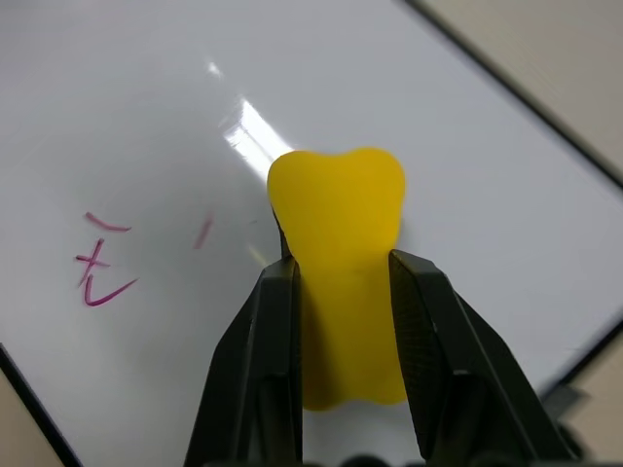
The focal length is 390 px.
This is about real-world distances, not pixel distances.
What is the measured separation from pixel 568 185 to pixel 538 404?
10.5 cm

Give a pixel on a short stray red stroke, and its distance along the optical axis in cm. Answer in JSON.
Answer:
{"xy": [204, 232], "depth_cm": 14.1}

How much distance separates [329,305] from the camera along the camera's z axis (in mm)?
97

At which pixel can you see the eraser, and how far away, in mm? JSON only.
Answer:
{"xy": [340, 262], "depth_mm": 97}

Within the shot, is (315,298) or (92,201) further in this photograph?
(92,201)

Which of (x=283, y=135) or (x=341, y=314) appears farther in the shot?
(x=283, y=135)

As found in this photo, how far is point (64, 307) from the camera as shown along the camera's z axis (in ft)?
0.460

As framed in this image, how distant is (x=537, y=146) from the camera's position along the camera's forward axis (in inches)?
5.42

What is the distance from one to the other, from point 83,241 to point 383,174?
114 mm

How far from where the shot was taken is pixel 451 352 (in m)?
0.064

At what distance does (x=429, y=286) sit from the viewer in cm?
7.6

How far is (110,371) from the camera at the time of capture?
0.442 feet

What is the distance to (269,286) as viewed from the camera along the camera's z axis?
0.259ft

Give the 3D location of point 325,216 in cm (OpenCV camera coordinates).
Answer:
(0.5, -0.4, 9.9)

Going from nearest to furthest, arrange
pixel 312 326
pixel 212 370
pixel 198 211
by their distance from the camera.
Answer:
pixel 212 370, pixel 312 326, pixel 198 211

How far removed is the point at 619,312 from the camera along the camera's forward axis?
0.127 m

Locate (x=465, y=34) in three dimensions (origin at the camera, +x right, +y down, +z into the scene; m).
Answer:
(0.061, -0.076, 0.145)

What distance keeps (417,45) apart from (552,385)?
0.425 ft
